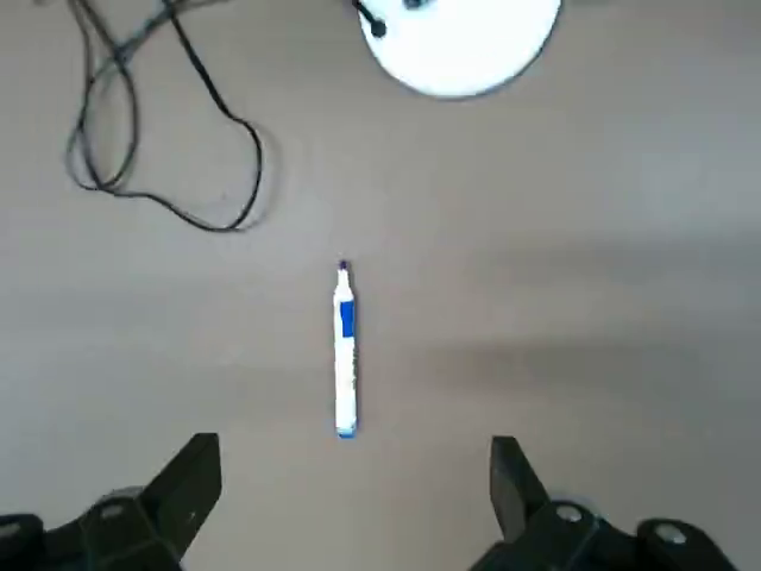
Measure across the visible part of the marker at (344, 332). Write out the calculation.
Real size: about 13.7 cm
Edges: (343, 261), (346, 437)
Size in the image = sqrt((346 - 343)^2 + (437 - 261)^2) = 176 px
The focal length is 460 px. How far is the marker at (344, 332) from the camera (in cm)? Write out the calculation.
Distance from the camera = focal length * real size / size in the image = 460 * 13.7 / 176 = 35.8 cm
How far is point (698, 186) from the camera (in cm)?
31.2
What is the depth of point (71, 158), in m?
0.38
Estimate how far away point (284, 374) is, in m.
0.37
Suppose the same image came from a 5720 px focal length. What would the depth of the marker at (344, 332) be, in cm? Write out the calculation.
Distance from the camera = focal length * real size / size in the image = 5720 * 13.7 / 176 = 445.2 cm
